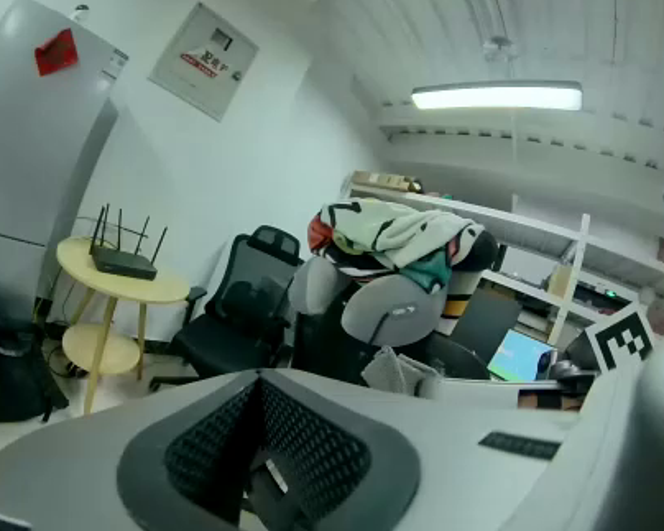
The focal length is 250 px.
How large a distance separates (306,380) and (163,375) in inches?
67.42

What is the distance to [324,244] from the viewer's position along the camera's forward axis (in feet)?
1.716

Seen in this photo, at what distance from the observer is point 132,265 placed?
76.7 centimetres

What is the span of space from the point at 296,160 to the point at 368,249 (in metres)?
1.882

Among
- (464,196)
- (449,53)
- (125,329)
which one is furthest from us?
(464,196)

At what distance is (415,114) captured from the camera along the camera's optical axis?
2646 millimetres

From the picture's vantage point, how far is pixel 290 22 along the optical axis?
4.306 feet

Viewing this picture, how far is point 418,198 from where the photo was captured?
2229mm

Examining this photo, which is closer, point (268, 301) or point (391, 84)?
point (268, 301)

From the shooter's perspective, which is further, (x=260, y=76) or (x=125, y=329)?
(x=260, y=76)

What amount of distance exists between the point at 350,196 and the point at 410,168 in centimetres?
110.0

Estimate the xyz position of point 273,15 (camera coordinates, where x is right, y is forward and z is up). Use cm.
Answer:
(-28.7, 120.3, 172.2)

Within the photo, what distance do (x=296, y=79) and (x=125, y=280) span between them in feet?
5.728

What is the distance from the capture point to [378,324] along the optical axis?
387mm

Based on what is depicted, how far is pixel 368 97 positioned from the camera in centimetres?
260.7

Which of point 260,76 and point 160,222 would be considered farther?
point 260,76

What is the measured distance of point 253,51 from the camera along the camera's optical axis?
3.986 feet

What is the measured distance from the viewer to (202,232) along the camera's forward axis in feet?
4.611

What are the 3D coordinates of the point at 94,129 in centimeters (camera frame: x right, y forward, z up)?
(-110.9, 73.1, 66.3)

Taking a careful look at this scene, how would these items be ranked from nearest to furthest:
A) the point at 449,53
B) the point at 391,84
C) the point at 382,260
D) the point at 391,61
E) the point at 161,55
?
the point at 382,260 < the point at 161,55 < the point at 449,53 < the point at 391,61 < the point at 391,84

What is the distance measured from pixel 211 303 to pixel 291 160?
1.365 meters

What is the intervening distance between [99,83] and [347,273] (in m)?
1.097

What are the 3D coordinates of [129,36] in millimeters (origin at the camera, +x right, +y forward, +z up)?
(-939, 661, 1166)
